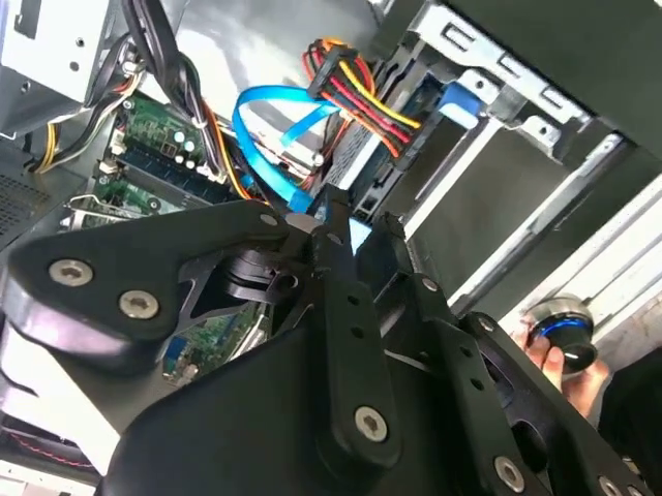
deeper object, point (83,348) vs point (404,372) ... Point (404,372).
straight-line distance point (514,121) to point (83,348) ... 17.5 cm.
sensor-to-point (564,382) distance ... 45.6 cm.
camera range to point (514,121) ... 17.4 cm.
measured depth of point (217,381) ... 6.5 cm.
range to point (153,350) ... 6.5 cm.
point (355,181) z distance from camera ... 20.4 cm.
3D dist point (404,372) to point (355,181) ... 13.1 cm.
